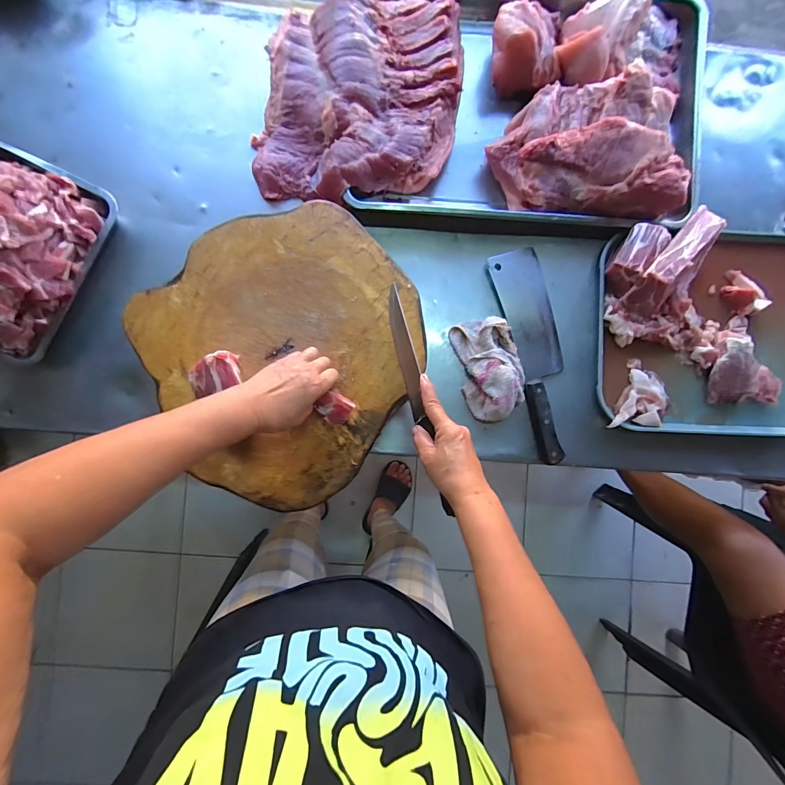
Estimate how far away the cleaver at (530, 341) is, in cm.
59.9
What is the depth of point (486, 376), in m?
0.570
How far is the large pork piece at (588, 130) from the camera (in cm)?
58.3
